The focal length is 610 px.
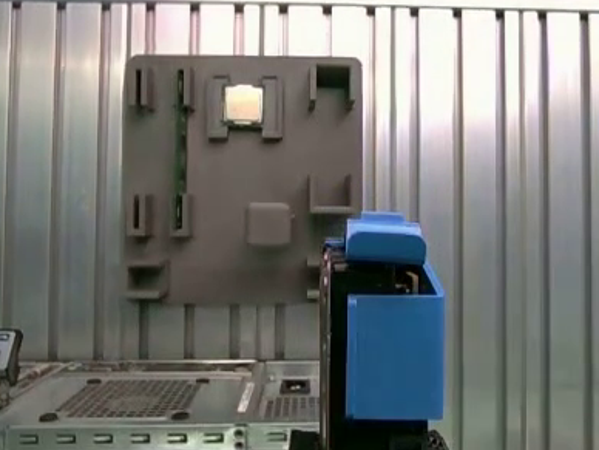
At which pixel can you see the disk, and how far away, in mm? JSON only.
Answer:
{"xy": [392, 347], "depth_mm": 124}

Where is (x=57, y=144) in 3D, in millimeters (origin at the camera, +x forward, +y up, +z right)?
(547, 71, -213)

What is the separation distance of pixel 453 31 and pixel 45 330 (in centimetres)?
45.0

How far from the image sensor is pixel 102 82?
0.545 meters

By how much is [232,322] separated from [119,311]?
0.099 metres

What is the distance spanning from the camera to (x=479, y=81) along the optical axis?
21.36 inches

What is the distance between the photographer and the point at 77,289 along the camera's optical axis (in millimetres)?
547

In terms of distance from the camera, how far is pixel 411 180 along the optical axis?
544mm

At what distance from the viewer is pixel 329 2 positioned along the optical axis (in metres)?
0.542

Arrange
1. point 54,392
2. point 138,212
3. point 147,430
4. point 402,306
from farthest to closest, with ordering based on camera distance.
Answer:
point 138,212, point 54,392, point 147,430, point 402,306

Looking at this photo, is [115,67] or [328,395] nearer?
[328,395]

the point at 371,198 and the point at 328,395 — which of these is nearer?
the point at 328,395

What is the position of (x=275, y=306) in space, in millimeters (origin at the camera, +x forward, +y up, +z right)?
(546, -72, -21)

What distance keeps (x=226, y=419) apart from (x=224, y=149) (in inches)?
9.50

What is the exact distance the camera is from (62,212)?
0.546 meters

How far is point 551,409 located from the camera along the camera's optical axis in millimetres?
544

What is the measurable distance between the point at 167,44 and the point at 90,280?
0.219m

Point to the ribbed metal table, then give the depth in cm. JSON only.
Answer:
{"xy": [579, 207], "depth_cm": 54.2}

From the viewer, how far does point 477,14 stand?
54.3 centimetres
